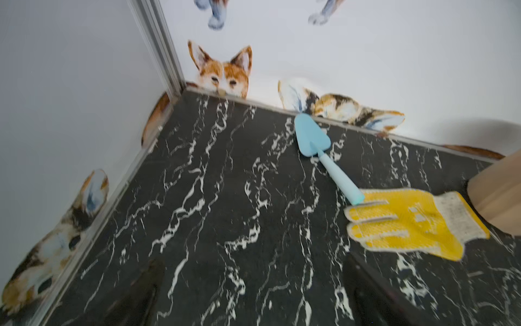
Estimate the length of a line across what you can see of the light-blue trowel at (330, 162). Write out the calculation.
Physical size ~ 18.9 cm
Edge pixels: (294, 120), (362, 201)
Size in pixels = sqrt((362 - 294)**2 + (201 - 120)**2) = 106 px
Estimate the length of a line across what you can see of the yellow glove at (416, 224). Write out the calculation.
Physical size ~ 10.6 cm
Edge pixels: (415, 250), (419, 189)
Size in pixels = sqrt((419 - 415)**2 + (250 - 189)**2) = 61 px
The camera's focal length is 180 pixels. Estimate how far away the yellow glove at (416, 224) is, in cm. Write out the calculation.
Depth = focal length * physical size / size in pixels = 180 * 10.6 / 61 = 31.3 cm
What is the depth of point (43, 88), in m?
0.229
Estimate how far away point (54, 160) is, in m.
0.258
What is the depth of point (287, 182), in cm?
34.3
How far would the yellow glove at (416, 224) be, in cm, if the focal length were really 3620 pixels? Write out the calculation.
Depth = focal length * physical size / size in pixels = 3620 * 10.6 / 61 = 629.0 cm
